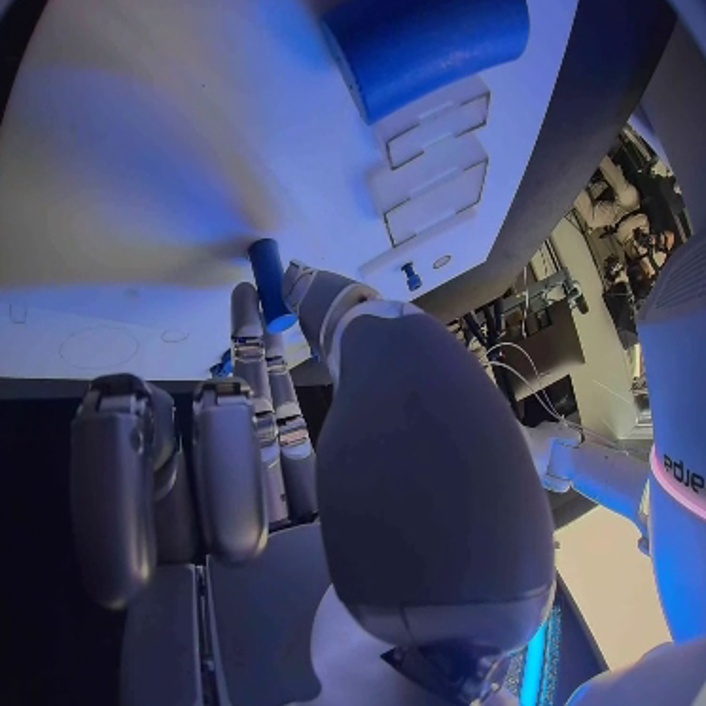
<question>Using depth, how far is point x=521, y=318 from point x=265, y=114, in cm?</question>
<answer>167.4 centimeters</answer>
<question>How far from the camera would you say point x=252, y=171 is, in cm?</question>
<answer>9.7 centimeters</answer>
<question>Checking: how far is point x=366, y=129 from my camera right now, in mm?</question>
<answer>103 millimeters</answer>
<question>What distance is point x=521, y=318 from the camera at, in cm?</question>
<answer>136.9 centimeters</answer>
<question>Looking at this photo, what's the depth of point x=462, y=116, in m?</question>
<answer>0.095 meters</answer>
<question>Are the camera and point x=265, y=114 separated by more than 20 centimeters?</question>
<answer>No</answer>
